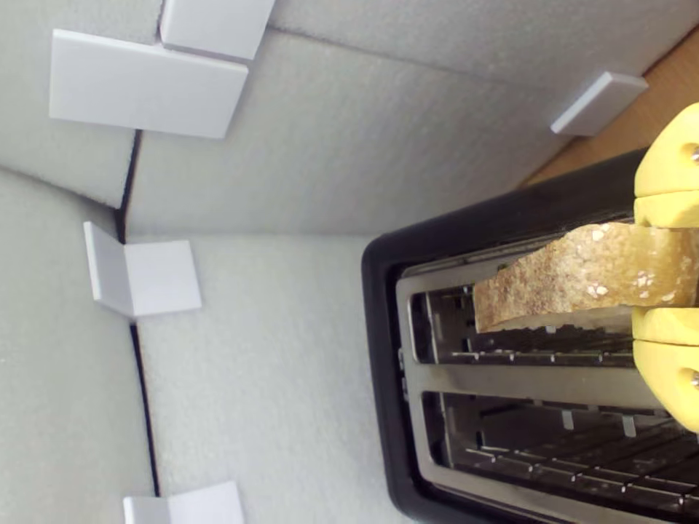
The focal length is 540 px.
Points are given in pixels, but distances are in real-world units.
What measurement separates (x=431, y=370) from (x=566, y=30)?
31.7cm

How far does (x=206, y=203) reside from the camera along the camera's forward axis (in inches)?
21.10

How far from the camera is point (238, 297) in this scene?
562mm

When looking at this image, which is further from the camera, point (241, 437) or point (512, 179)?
point (512, 179)

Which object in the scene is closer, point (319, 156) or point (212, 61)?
point (212, 61)

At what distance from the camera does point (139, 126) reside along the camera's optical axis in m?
0.42

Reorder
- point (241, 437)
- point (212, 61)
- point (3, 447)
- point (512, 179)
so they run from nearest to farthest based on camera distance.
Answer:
point (3, 447)
point (212, 61)
point (241, 437)
point (512, 179)

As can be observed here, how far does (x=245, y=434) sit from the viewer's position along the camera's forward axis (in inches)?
19.37

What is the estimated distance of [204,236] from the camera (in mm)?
580

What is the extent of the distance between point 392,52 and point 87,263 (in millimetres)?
311

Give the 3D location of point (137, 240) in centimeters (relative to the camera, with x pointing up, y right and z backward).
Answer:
(2.2, -21.4, -54.5)

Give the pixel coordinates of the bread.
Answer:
(591, 279)

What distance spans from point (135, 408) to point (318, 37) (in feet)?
1.08

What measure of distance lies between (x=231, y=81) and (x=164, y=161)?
0.11 m

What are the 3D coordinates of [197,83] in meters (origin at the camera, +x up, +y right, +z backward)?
(0.132, -0.112, -0.402)

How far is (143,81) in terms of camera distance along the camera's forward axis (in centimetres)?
38.7

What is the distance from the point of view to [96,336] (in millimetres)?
436

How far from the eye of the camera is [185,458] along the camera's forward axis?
0.46 metres
